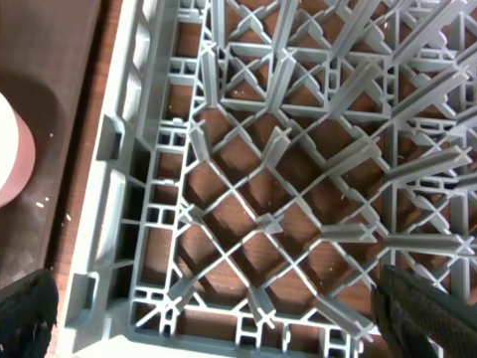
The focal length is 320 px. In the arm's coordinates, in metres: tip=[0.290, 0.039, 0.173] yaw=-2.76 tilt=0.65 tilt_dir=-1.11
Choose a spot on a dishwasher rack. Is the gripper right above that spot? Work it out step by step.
Dishwasher rack: pixel (144, 200)
Spot straight below the gripper: (222, 265)
Offset right in the image ≈ -0.065 m
Offset up in the image ≈ 0.053 m
Image right, in the arm's axes = (cos(yaw), sin(yaw)) = (cos(-2.76), sin(-2.76)) = (-0.928, -0.372)
Image up, in the arm's axes = (-sin(yaw), cos(yaw)) = (0.372, -0.928)
Move = offset right × image right + offset up × image up = -0.065 × (-0.928, -0.372) + 0.053 × (0.372, -0.928) = (0.080, -0.025) m
Target = tip + move = (0.290, 0.039) + (0.080, -0.025) = (0.370, 0.014) m
Length of the move = √(0.080² + (-0.025)²) = 0.084 m
Lined up (within 0.02 m)? 0.084 ≥ 0.02, so no
